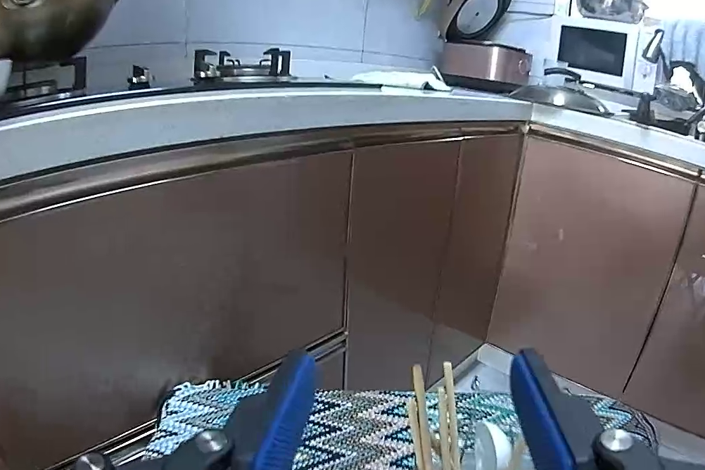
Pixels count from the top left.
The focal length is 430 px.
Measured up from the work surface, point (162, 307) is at 11 cm.
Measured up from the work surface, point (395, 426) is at 0 cm.
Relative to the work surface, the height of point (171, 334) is 8 cm.
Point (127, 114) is 33 cm above the work surface.
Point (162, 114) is 32 cm above the work surface.
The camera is 38 cm above the work surface.
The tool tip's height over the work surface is 29 cm.
